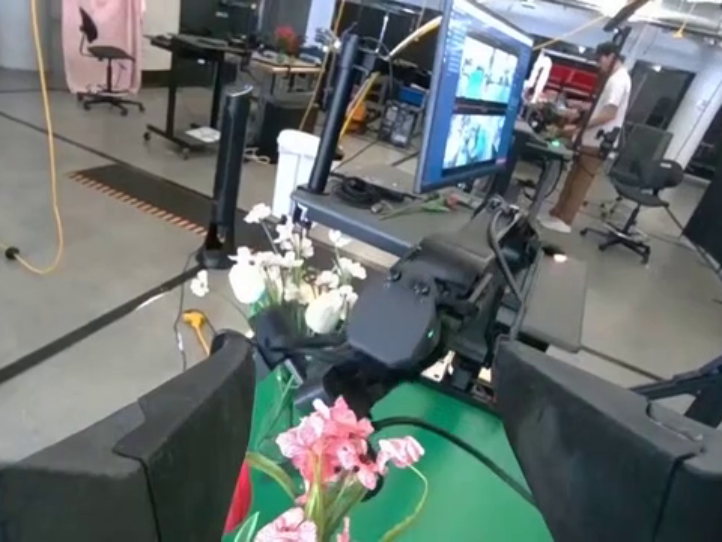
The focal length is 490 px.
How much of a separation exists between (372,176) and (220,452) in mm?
1384

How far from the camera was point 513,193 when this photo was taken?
180.14 inches

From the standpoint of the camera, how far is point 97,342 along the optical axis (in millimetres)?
1972

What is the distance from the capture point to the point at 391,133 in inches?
191.77

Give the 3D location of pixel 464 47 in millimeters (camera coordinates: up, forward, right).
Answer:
(487, 1074, 222)

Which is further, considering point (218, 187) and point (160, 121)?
point (160, 121)

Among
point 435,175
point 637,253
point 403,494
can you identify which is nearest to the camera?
point 403,494

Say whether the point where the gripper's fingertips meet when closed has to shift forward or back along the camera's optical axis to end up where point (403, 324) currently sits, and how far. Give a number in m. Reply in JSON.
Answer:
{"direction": "forward", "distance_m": 0.232}

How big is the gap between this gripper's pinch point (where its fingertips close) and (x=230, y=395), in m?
0.037

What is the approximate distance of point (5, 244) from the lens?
2.389 meters

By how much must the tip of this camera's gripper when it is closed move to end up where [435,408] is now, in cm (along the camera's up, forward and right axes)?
(-22.5, 76.3, 12.7)

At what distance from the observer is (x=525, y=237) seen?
60.9cm

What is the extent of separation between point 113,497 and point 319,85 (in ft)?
16.402

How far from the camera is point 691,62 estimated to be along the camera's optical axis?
4.679 m

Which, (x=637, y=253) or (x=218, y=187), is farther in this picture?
(x=637, y=253)

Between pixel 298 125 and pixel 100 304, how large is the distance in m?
2.790

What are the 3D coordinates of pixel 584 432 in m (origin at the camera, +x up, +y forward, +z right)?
(-0.025, 0.076, 0.034)

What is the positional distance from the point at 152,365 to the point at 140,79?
3.974m

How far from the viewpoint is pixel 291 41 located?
15.116ft

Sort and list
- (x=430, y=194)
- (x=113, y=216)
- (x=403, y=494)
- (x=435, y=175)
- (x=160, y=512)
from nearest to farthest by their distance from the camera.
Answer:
(x=160, y=512) < (x=403, y=494) < (x=435, y=175) < (x=430, y=194) < (x=113, y=216)

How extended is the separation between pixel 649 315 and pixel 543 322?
276.9 cm

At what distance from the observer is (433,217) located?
4.322ft

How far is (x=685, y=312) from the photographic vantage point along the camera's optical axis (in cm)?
362.0

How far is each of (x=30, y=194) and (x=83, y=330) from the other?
142.5 centimetres

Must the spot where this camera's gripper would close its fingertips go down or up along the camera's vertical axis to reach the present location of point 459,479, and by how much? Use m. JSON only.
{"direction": "down", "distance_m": 0.296}

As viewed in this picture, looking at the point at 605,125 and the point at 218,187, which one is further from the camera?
the point at 605,125

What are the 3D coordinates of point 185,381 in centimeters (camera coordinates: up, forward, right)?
(-1.8, 7.9, -2.9)
